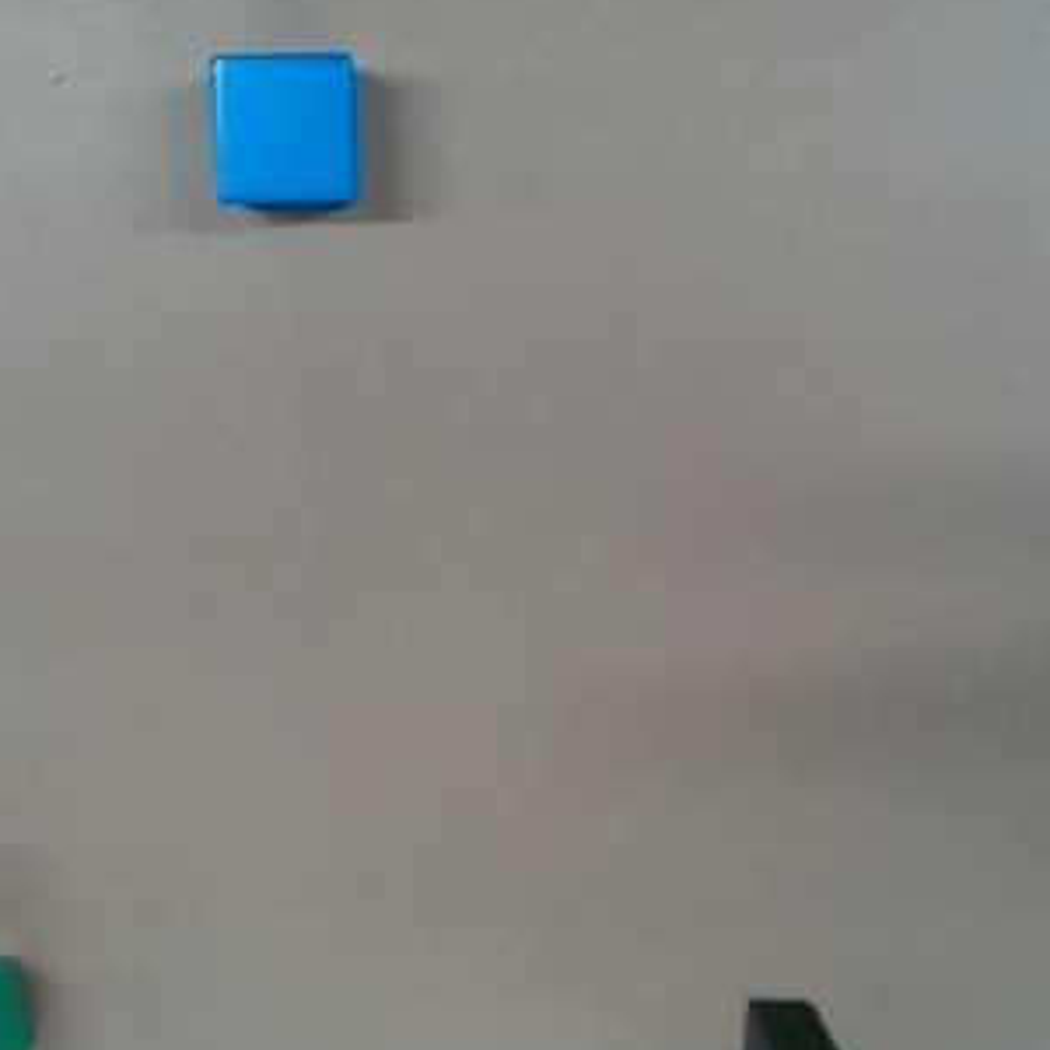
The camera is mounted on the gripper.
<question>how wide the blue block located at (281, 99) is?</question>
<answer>0.05 m.</answer>
